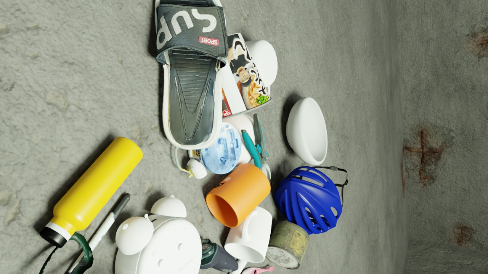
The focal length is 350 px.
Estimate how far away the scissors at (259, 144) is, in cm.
66.9
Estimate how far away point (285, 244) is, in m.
0.789
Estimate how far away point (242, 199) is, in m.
0.618
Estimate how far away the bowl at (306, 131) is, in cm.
91.0
